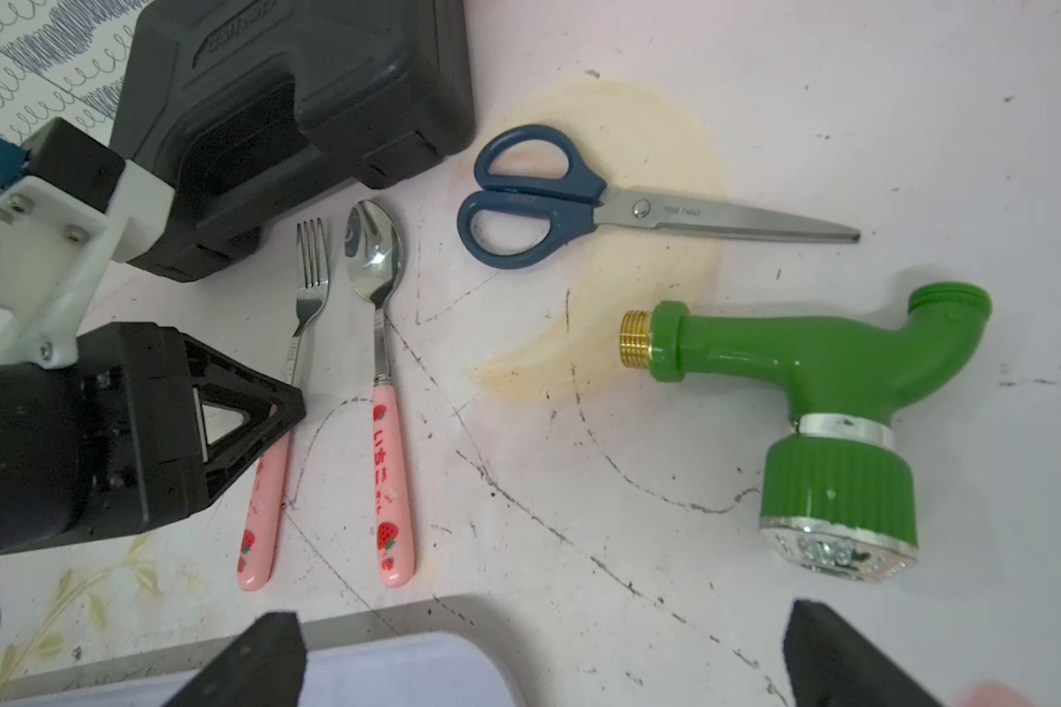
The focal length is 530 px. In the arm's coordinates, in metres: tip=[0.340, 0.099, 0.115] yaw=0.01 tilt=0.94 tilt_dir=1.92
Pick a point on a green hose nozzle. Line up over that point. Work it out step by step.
Green hose nozzle: at (852, 372)
Where the gripper would land: (662, 611)
Error right in the picture: about 0.066 m
Error up in the picture: about 0.061 m
Picture right, in the arm's axes = (cos(yaw), sin(yaw)) = (cos(0.01), sin(0.01)) = (1.000, 0.010)
Picture up, in the arm's axes = (-sin(yaw), cos(yaw)) = (-0.010, 1.000)
Move = error right * picture right + error up * picture up = 0.066 * (1.000, 0.010) + 0.061 * (-0.010, 1.000) = (0.065, 0.062) m
Goal = tip + move = (0.340, 0.099) + (0.065, 0.062) = (0.405, 0.161) m
Distance to move = sqrt(0.065^2 + 0.062^2) = 0.090 m
Lined up already (within 0.02 m)? 0.090 >= 0.02, so no
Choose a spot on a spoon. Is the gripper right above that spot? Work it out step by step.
Spoon: at (374, 244)
Where the gripper would land: (662, 611)
Error right in the picture: about -0.129 m
Error up in the picture: about 0.155 m
Picture right, in the arm's axes = (cos(yaw), sin(yaw)) = (cos(0.01), sin(0.01)) = (1.000, 0.010)
Picture up, in the arm's axes = (-sin(yaw), cos(yaw)) = (-0.010, 1.000)
Move = error right * picture right + error up * picture up = -0.129 * (1.000, 0.010) + 0.155 * (-0.010, 1.000) = (-0.131, 0.154) m
Goal = tip + move = (0.340, 0.099) + (-0.131, 0.154) = (0.209, 0.253) m
Distance to move = sqrt((-0.131)^2 + 0.154^2) = 0.202 m
Lined up (within 0.02 m)? 0.202 >= 0.02, so no
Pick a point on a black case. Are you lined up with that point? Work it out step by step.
Black case: at (296, 71)
Where the gripper would land: (662, 611)
Error right in the picture: about -0.146 m
Error up in the picture: about 0.222 m
Picture right, in the arm's axes = (cos(yaw), sin(yaw)) = (cos(0.01), sin(0.01)) = (1.000, 0.010)
Picture up, in the arm's axes = (-sin(yaw), cos(yaw)) = (-0.010, 1.000)
Move = error right * picture right + error up * picture up = -0.146 * (1.000, 0.010) + 0.222 * (-0.010, 1.000) = (-0.148, 0.221) m
Goal = tip + move = (0.340, 0.099) + (-0.148, 0.221) = (0.192, 0.320) m
Distance to move = sqrt((-0.148)^2 + 0.221^2) = 0.266 m
Lined up (within 0.02 m)? 0.266 >= 0.02, so no
